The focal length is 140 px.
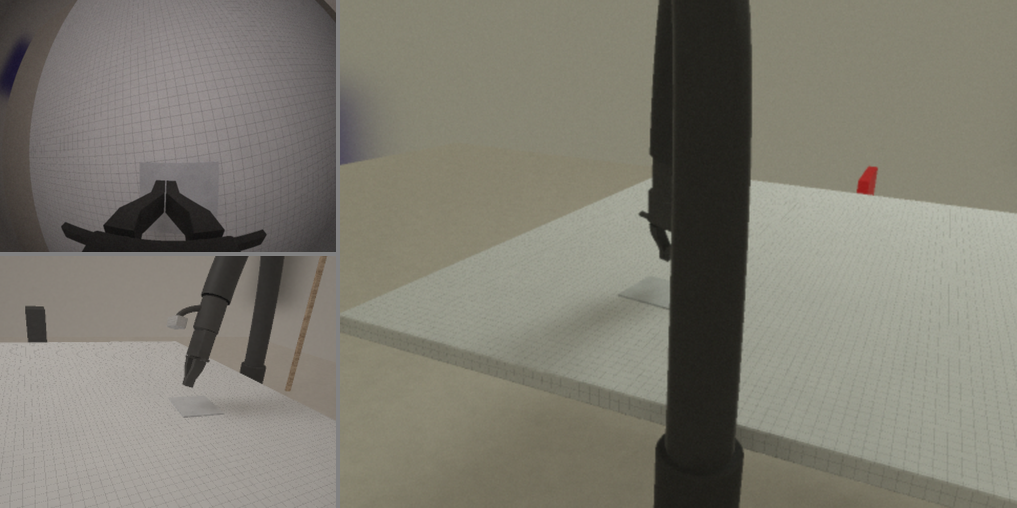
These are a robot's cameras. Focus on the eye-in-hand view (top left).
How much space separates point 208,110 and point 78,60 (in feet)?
0.999

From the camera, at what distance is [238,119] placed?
0.558 feet

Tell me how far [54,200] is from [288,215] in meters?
0.428

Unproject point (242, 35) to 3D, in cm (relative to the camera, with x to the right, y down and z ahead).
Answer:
(13.5, -16.0, 19.1)

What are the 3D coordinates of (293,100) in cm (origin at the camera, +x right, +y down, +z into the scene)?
(19.4, -3.7, 15.5)

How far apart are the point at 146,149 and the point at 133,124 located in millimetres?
40

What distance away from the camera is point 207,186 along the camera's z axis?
0.159 meters

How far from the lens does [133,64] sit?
22.0cm

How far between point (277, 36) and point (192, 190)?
315 millimetres

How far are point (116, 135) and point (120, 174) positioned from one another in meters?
0.057

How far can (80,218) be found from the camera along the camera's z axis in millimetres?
186

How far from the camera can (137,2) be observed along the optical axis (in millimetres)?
269

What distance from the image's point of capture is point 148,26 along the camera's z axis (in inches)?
9.24

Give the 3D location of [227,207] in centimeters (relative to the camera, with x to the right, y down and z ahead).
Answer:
(7.7, 10.6, 15.1)

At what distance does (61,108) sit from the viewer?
0.791 feet

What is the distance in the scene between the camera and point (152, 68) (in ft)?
0.689

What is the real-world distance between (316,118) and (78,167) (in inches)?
16.24

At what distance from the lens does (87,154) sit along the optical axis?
205 mm
